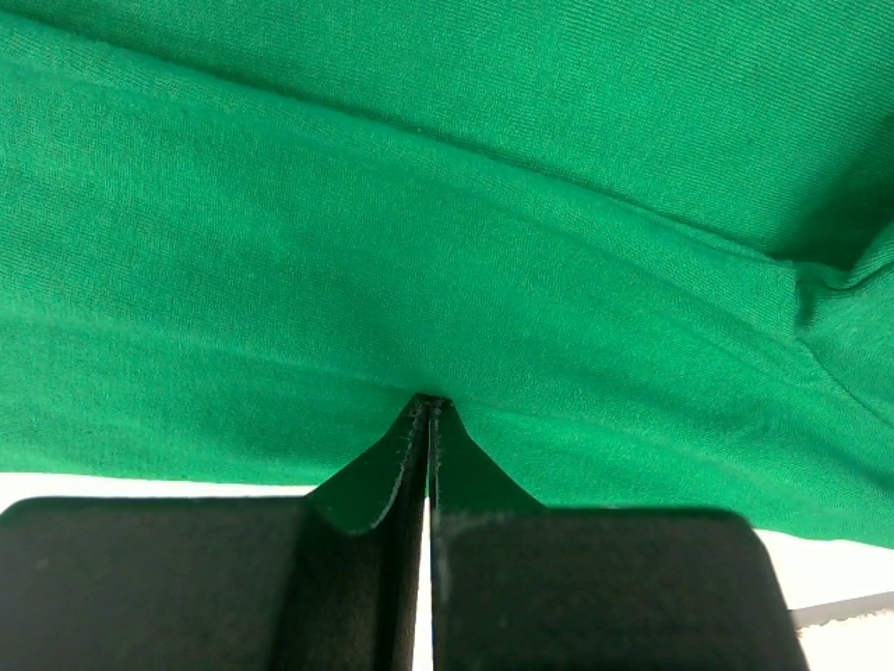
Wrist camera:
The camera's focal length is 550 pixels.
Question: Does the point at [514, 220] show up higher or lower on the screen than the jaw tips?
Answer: higher

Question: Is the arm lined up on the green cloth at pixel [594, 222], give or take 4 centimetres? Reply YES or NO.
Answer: NO

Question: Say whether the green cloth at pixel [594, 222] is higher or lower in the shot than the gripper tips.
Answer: higher

